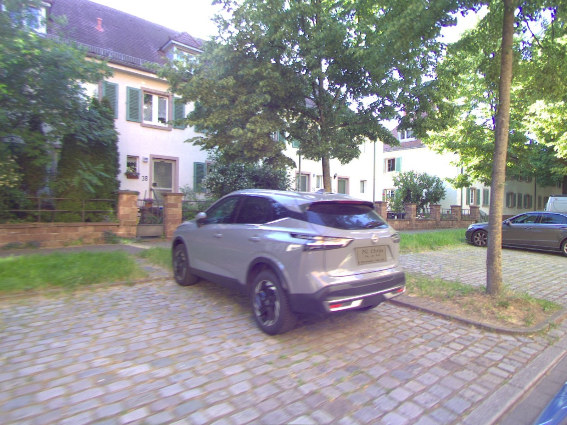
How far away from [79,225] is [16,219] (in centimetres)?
143

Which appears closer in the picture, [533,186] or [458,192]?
[458,192]

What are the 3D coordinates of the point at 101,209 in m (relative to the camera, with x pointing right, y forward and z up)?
(-5.42, 10.69, 0.08)

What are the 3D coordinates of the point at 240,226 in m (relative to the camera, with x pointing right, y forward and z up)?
(-0.56, 4.60, -0.18)

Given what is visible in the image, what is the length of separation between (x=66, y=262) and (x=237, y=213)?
3773 mm

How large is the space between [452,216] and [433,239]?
1364 centimetres

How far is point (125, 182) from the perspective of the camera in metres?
14.6

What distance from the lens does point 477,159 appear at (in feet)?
61.2

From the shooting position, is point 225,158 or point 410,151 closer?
point 225,158

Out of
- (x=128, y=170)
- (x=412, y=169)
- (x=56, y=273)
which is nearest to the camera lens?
(x=56, y=273)

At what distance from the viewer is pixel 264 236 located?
4.06 m

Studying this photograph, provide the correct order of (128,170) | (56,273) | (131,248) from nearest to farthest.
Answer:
(56,273), (131,248), (128,170)

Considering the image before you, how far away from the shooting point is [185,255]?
5.93m

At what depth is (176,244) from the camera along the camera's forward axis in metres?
6.44

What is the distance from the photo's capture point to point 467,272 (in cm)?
780

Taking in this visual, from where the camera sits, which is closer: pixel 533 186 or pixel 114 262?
pixel 114 262

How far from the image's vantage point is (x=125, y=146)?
574 inches

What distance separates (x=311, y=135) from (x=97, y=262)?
5929 millimetres

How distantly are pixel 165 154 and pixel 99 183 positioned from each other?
19.8 ft

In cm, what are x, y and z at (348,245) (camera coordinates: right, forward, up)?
(69, 368, -33)

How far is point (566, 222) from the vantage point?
11422 millimetres

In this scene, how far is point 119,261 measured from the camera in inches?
273

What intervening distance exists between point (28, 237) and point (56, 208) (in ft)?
3.78
